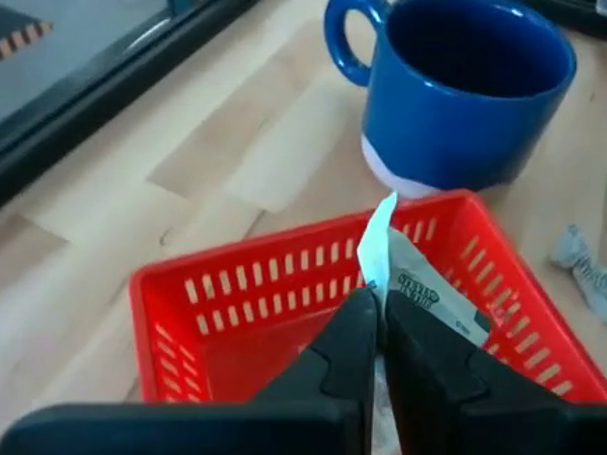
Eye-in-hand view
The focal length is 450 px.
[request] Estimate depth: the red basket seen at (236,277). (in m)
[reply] The depth is 0.192 metres.
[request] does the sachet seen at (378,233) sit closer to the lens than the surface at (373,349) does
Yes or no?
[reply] No
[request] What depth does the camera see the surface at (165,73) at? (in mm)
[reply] It's roughly 339 millimetres from the lens.
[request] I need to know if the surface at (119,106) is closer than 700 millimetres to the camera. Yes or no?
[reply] Yes
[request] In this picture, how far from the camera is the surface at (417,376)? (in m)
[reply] Maybe 0.072 metres.
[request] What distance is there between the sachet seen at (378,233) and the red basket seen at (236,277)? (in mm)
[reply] Somewhere around 96 millimetres.
